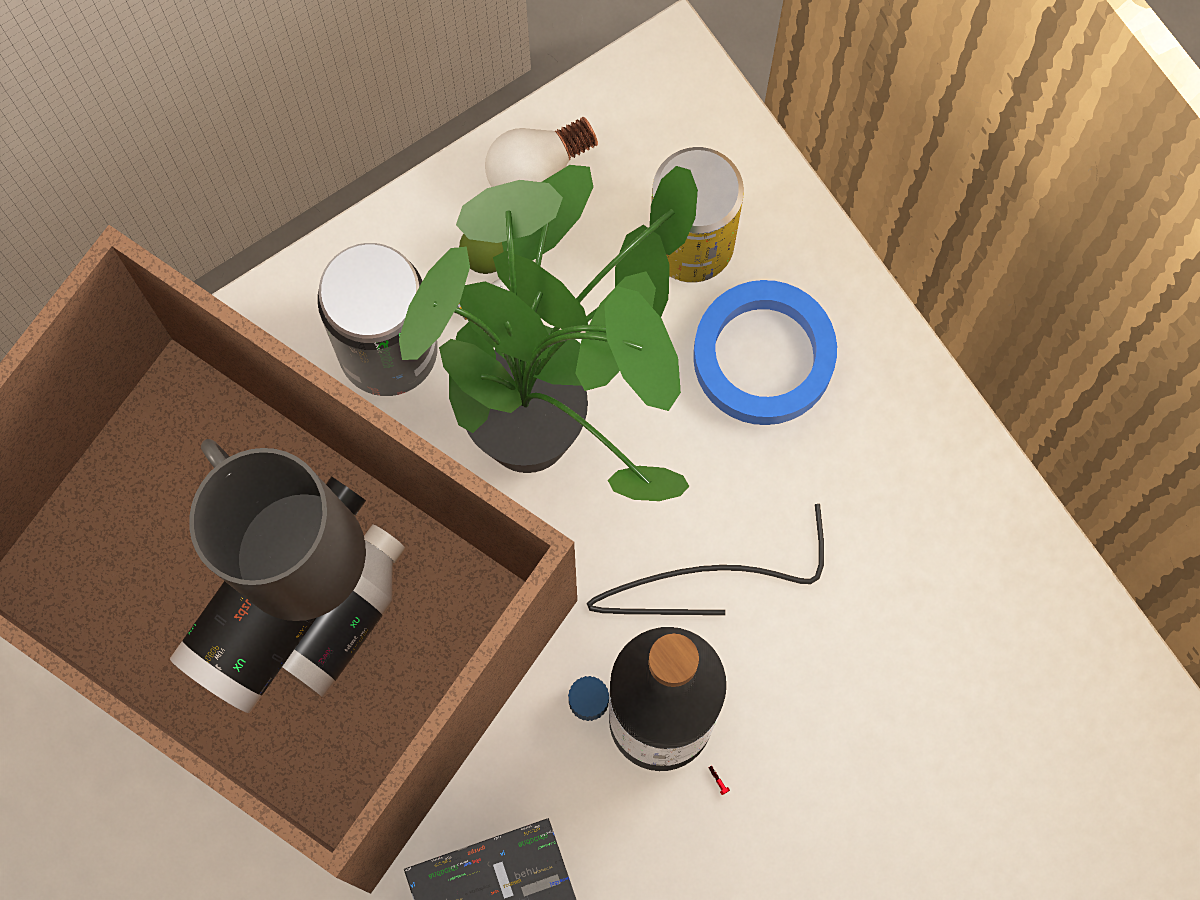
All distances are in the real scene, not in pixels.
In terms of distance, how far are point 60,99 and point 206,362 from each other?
1.149 feet

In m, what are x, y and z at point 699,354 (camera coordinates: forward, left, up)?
(1.684, -0.075, 0.072)

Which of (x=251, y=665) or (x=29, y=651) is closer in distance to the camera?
(x=29, y=651)

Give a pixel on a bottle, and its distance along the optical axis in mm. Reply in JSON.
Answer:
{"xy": [665, 697], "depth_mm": 1407}

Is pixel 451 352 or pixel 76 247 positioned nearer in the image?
pixel 451 352

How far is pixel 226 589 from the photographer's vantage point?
5.080 ft

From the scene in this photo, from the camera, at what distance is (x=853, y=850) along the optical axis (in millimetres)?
1620

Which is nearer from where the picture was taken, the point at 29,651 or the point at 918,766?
the point at 29,651

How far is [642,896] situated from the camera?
1.613m

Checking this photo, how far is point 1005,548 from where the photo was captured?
167.3cm

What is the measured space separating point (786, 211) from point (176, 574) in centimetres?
54.1

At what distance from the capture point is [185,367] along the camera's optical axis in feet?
5.589

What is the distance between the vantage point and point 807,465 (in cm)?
168.8

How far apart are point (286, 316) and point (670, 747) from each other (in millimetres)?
476

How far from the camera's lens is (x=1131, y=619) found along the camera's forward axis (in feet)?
5.448

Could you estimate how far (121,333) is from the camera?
5.279 ft

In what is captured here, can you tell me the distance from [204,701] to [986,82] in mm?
737

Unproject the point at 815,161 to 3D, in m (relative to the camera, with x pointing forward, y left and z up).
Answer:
(2.150, -0.207, 0.277)
